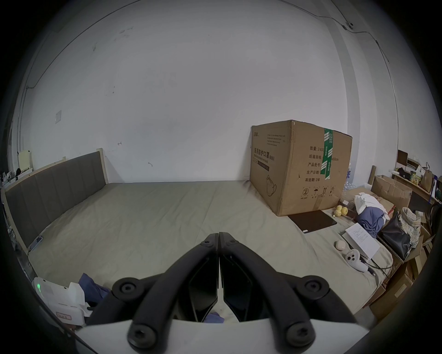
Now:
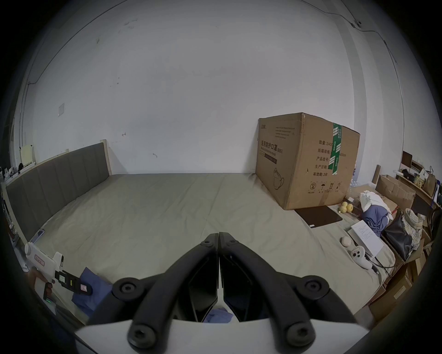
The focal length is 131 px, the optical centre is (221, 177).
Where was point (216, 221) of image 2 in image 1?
[210, 229]
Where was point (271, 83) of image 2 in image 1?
[263, 91]
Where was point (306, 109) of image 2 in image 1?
[296, 116]
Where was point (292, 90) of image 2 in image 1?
[285, 96]
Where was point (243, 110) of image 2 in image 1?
[236, 119]
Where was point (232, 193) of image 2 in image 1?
[225, 200]
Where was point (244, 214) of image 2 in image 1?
[237, 221]
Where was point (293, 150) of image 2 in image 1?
[284, 157]
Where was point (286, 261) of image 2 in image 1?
[278, 267]
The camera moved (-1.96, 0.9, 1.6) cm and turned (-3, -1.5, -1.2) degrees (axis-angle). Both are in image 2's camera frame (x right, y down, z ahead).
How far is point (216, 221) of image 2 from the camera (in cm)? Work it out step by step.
Same point in image 1: (210, 229)
Lens distortion: small
With the camera's turn undone = (210, 229) rotated by (3, 1.5, 1.2) degrees = (213, 221)
Shift in x = 213 − 216 = -3 px, too small to triangulate
Depth ≈ 55.1 cm
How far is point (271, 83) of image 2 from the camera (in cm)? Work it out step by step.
Same point in image 1: (263, 91)
Lens distortion: too large to triangulate
Depth ≈ 90.9 cm
